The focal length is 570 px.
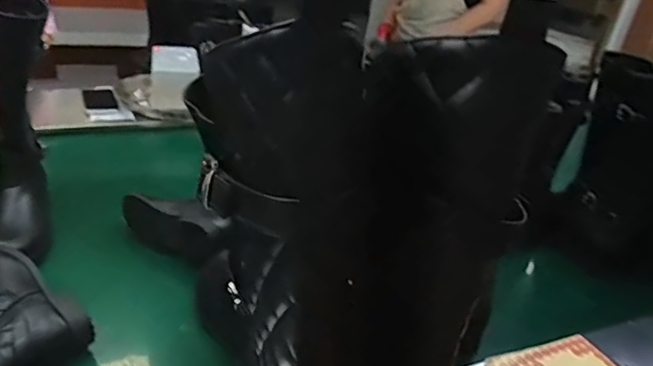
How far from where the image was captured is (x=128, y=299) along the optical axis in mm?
896

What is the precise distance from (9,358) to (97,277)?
301mm

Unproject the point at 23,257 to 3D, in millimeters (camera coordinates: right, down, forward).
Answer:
(-381, 94, 686)

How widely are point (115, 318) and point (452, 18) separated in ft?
5.165

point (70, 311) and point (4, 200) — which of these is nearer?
point (70, 311)

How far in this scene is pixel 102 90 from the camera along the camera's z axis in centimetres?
134.1

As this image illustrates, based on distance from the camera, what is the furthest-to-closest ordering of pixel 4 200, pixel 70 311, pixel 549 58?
pixel 4 200 → pixel 70 311 → pixel 549 58

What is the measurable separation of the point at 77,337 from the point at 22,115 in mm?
370

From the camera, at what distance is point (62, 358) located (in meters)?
0.643

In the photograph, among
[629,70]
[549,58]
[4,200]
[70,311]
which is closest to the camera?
[549,58]

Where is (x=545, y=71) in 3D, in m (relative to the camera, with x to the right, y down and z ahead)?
(0.081, -0.041, 0.219)

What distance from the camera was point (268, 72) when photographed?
0.214 meters

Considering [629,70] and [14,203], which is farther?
[629,70]

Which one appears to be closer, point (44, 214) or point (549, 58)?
point (549, 58)

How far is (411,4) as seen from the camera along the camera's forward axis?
203.4 centimetres

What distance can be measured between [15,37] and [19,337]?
0.414 m

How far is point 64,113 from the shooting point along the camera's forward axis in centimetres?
127.7

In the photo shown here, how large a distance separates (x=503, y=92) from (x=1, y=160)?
0.807 metres

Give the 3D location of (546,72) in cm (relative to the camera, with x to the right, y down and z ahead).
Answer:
(8.1, -4.1, 21.9)

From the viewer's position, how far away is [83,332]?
65.2cm

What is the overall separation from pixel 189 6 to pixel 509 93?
1.837 metres

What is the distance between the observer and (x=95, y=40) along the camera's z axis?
2.425 m

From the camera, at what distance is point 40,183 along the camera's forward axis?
84.3cm
